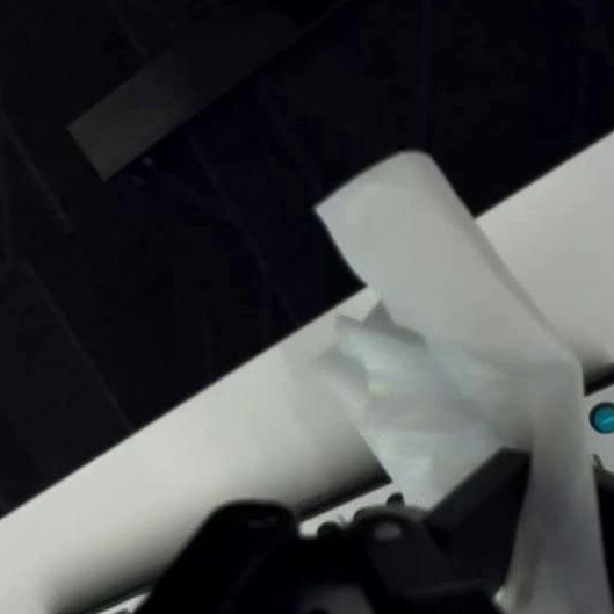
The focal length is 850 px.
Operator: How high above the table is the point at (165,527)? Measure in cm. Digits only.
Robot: 0.0
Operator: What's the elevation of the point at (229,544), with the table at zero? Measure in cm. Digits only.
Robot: 11.8
